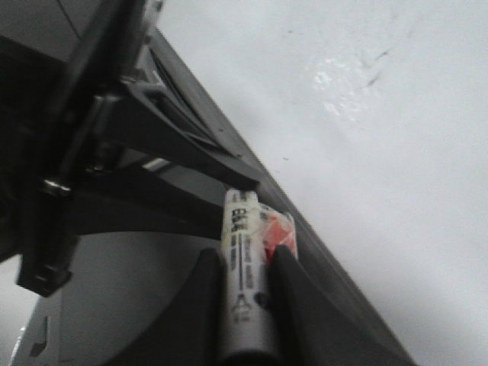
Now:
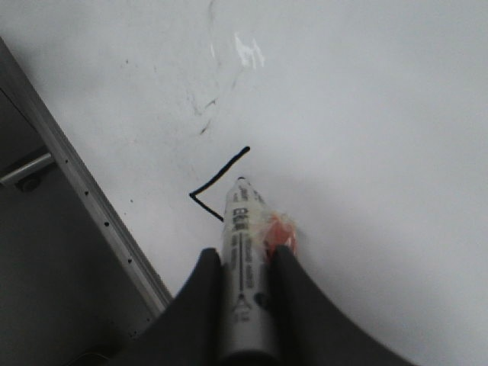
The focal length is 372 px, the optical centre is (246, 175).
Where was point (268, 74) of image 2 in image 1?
[452, 18]
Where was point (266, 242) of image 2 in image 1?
moved
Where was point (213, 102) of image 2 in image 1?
[385, 53]
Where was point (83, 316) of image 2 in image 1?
hidden
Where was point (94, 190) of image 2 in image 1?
[247, 151]
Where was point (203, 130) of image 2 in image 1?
[371, 81]
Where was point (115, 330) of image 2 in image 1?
hidden
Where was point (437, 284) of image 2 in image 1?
out of view
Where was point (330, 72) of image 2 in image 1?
out of view
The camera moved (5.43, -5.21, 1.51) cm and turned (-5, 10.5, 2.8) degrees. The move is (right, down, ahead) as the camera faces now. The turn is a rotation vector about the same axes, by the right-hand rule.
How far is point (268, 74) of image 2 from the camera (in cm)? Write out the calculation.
Match in image 1: (452, 18)
Lens distortion: small
Without the rotation = (452, 18) rotated by (5, -10.5, -2.8) degrees = (369, -16)
Shift in x = 369 - 268 = 101 px
Pixels from centre = 369 - 246 = 123 px
Depth = (focal length * move right - pixels from centre * move ahead) / shift = (372 * 5.43 - 123 * 1.51) / 101 = (2019.96 - 185.73) / 101 = 1834.23 / 101 = 18.2 cm
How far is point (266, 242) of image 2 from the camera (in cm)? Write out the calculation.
Match in image 1: it moved, so can't triangulate
Depth: about 12.2 cm
